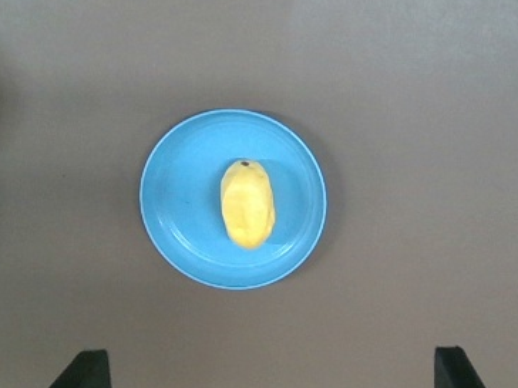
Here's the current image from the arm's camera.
<question>left/right distance from the fingertips to the blue plate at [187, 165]
(Unit: centimeters) Round it. Leave out the unit. Use signs: + is left.</question>
<answer>+12</answer>
<question>The blue plate: how far in front of the fingers, along the direction the hand points, in centimeters? Round it. Leave out the unit.</question>
<answer>43</answer>
